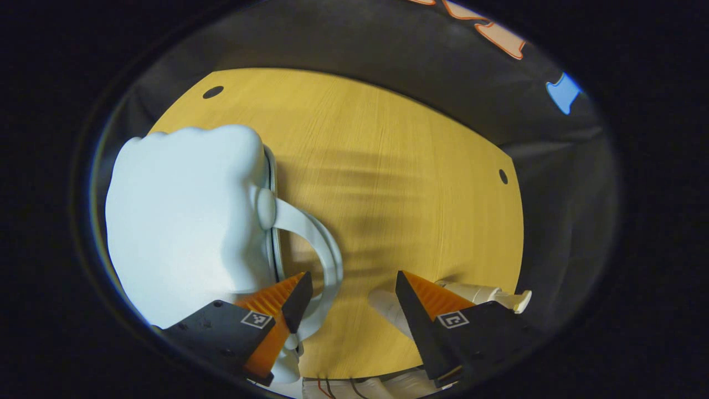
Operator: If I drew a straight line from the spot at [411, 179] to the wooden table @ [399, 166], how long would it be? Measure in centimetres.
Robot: approximately 3.4 centimetres
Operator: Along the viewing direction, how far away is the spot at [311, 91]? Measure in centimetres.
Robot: approximately 28.9 centimetres
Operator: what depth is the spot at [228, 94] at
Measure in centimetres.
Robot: approximately 23.7 centimetres
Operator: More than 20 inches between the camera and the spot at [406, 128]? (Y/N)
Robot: N
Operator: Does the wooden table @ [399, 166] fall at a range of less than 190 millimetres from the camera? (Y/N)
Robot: N
